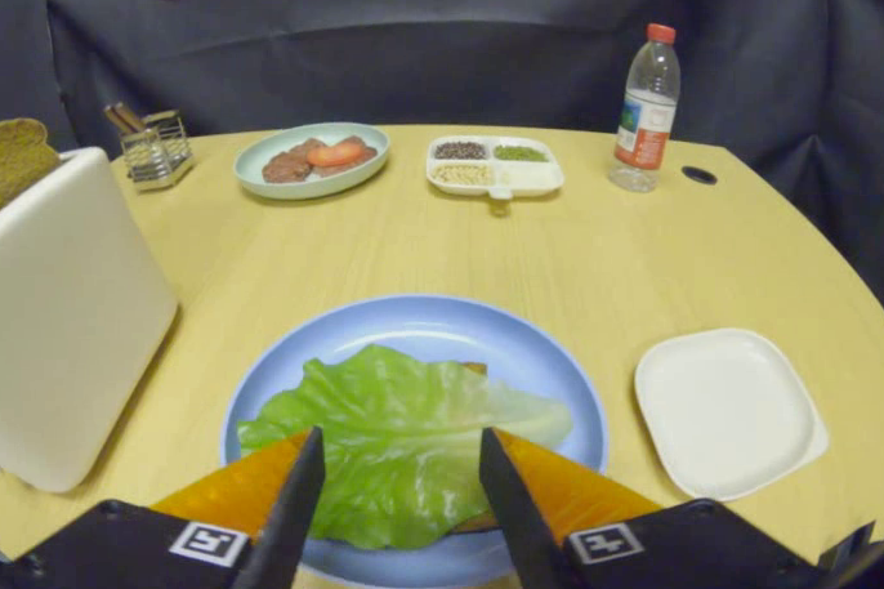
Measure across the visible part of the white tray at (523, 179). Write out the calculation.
True span ≈ 16.7 cm
Edges: (425, 164), (560, 170)
Apparent span = √((560 - 425)² + (170 - 164)²) = 135 px
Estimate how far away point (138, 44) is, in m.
0.630
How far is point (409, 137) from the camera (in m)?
0.633
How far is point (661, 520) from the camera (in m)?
0.061
